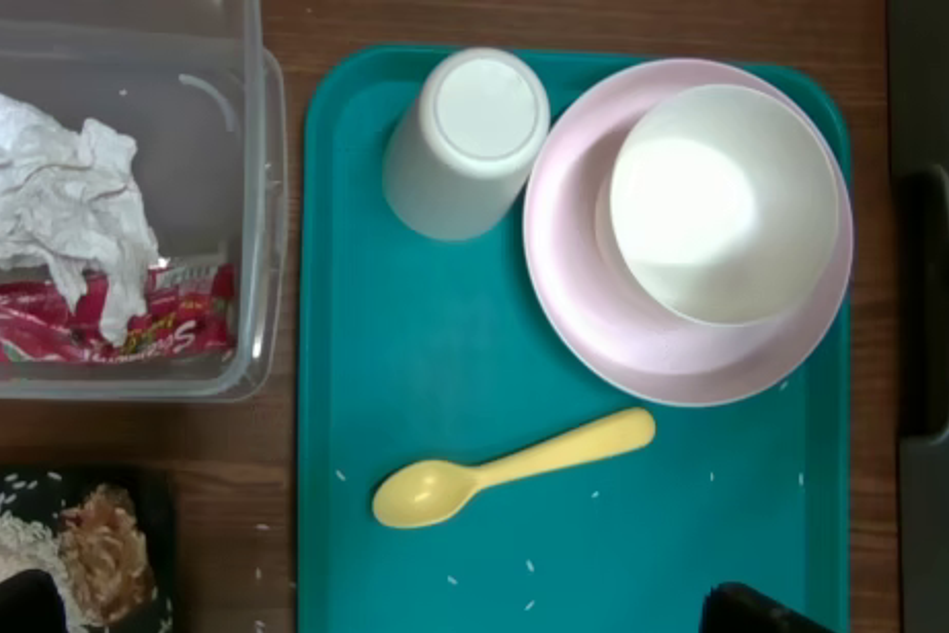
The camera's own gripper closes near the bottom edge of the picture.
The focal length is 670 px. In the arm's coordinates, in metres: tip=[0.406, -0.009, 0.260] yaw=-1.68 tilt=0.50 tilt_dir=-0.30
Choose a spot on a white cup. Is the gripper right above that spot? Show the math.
White cup: pixel (471, 132)
Spot straight below the gripper: (332, 450)
Gap right in the picture ≈ 0.054 m
Gap up in the picture ≈ 0.141 m
Picture right, in the arm's axes = (cos(yaw), sin(yaw)) = (cos(-1.68), sin(-1.68)) = (-0.109, -0.994)
Picture up, in the arm's axes = (-sin(yaw), cos(yaw)) = (0.994, -0.109)
Move = gap right * picture right + gap up * picture up = 0.054 * (-0.109, -0.994) + 0.141 * (0.994, -0.109) = (0.134, -0.069) m
Goal = tip + move = (0.406, -0.009) + (0.134, -0.069) = (0.540, -0.078) m
Length of the move = sqrt(0.134^2 + (-0.069)^2) = 0.151 m
Lined up (within 0.02 m)? 0.151 >= 0.02, so no
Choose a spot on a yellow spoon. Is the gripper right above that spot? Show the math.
Yellow spoon: pixel (430, 490)
Spot straight below the gripper: (332, 450)
Gap right in the picture ≈ 0.050 m
Gap up in the picture ≈ -0.020 m
Picture right, in the arm's axes = (cos(yaw), sin(yaw)) = (cos(-1.68), sin(-1.68)) = (-0.109, -0.994)
Picture up, in the arm's axes = (-sin(yaw), cos(yaw)) = (0.994, -0.109)
Move = gap right * picture right + gap up * picture up = 0.050 * (-0.109, -0.994) + (-0.020) * (0.994, -0.109) = (-0.025, -0.048) m
Goal = tip + move = (0.406, -0.009) + (-0.025, -0.048) = (0.381, -0.057) m
Length of the move = sqrt((-0.025)^2 + (-0.048)^2) = 0.054 m
Lined up (within 0.02 m)? 0.054 >= 0.02, so no
